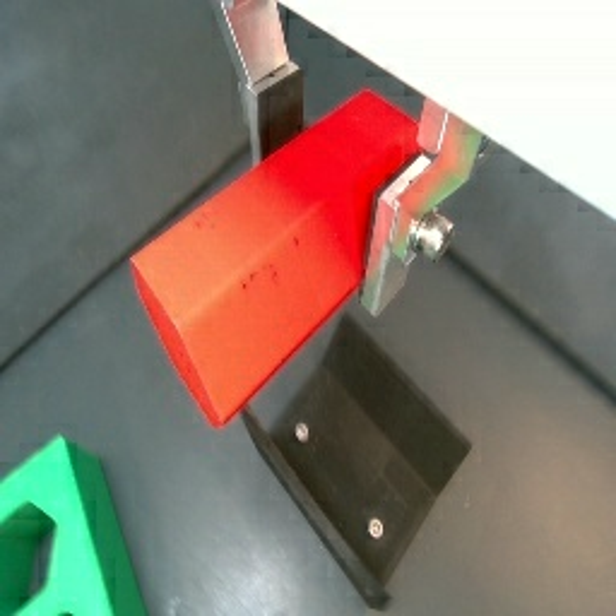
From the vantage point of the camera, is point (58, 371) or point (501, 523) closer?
point (501, 523)

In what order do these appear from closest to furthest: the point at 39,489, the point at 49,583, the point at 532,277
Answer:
the point at 49,583 < the point at 39,489 < the point at 532,277

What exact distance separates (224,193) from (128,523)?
0.815 feet

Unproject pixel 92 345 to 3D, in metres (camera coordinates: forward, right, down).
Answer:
(0.352, -0.196, 0.025)

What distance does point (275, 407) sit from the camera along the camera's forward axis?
0.32 meters

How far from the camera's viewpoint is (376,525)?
27.0 centimetres

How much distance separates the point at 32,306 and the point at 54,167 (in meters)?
0.10

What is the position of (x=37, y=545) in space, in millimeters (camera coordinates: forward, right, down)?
(288, -203, 136)

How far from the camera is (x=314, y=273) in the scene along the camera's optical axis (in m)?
0.13

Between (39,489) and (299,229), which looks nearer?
(299,229)

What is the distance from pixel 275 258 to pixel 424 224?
0.05 meters

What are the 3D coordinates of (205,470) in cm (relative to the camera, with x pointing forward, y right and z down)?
(30.3, -7.6, 9.7)

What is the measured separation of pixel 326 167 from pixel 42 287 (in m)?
0.33

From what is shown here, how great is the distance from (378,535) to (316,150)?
212 mm

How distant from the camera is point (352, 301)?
0.35 metres

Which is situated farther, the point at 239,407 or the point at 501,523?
the point at 501,523

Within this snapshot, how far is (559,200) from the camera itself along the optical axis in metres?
0.31

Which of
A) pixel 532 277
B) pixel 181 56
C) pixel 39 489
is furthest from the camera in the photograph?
pixel 181 56

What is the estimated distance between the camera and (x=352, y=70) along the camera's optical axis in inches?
15.69

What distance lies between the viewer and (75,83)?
0.35 meters

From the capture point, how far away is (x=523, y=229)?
324mm

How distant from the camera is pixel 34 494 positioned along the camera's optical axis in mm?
254

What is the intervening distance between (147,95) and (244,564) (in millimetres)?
338
